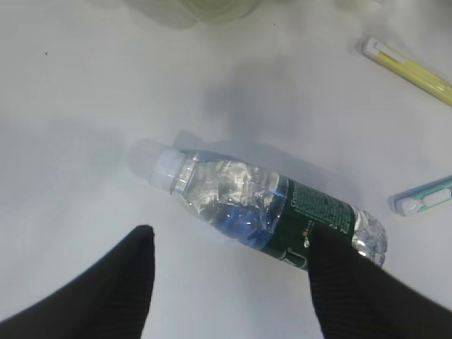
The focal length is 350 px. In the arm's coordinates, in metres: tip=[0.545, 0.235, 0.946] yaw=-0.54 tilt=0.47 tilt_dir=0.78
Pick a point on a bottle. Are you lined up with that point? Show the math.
Bottle: at (264, 210)
Going straight down, the gripper lands at: (206, 216)
Gap right in the picture ≈ 0.039 m
Gap up in the picture ≈ 0.006 m
Picture right, in the arm's axes = (cos(yaw), sin(yaw)) = (cos(-0.54), sin(-0.54)) = (0.858, -0.514)
Picture up, in the arm's axes = (-sin(yaw), cos(yaw)) = (0.514, 0.858)
Move = gap right × picture right + gap up × picture up = 0.039 × (0.858, -0.514) + 0.006 × (0.514, 0.858) = (0.037, -0.015) m
Target = tip + move = (0.545, 0.235) + (0.037, -0.015) = (0.582, 0.220) m
Distance to move = √(0.037² + (-0.015)²) = 0.040 m
Lined up (within 0.02 m)? 0.040 ≥ 0.02, so no
